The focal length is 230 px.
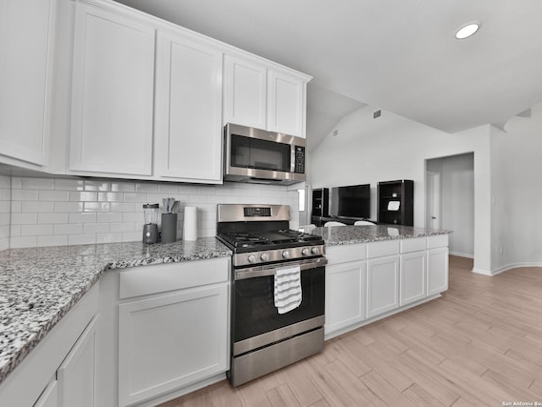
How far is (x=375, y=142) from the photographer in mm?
5815

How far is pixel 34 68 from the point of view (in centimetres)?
115

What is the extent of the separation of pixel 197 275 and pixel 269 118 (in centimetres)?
144

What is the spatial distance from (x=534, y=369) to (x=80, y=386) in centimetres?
281

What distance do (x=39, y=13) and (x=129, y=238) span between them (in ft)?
4.48

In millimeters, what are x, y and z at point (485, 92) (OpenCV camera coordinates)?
(2642, -1360, 2737)

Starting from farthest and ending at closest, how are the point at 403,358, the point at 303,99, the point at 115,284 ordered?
the point at 303,99 → the point at 403,358 → the point at 115,284

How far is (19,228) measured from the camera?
1543 mm

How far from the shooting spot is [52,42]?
4.32ft

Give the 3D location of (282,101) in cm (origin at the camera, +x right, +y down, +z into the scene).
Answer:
(11, -95, 215)

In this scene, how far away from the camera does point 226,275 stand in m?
1.50

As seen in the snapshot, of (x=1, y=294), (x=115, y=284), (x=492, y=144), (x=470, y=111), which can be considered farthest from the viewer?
(x=492, y=144)

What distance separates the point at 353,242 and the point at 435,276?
1574 mm

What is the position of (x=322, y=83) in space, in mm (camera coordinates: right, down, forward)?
(594, -1372, 2612)

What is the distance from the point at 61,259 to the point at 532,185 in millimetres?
7091

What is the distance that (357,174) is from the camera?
6.31 m

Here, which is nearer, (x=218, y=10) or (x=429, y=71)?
(x=218, y=10)

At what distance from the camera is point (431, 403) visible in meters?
1.37

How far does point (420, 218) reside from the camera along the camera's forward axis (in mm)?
4766

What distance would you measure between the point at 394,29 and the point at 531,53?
1.47 m

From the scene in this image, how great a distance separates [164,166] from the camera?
1.71 meters

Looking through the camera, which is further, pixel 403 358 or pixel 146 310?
pixel 403 358

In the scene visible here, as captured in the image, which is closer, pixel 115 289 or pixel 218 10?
pixel 115 289
